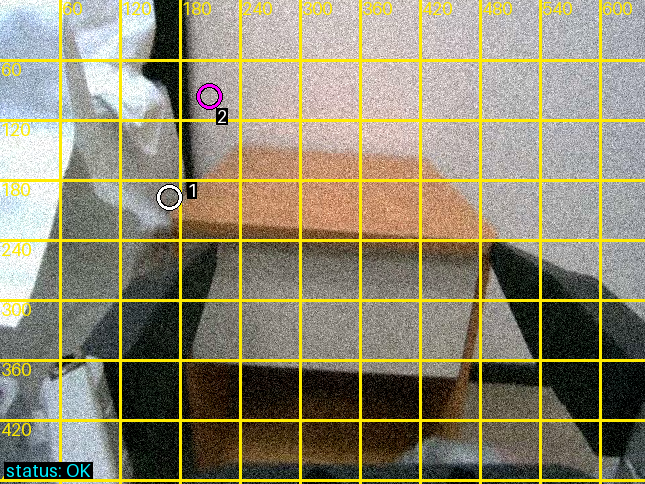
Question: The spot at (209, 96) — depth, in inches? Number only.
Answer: 26.3

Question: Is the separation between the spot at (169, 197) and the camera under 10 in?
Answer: No

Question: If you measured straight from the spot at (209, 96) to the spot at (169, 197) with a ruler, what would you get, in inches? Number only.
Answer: 8.2

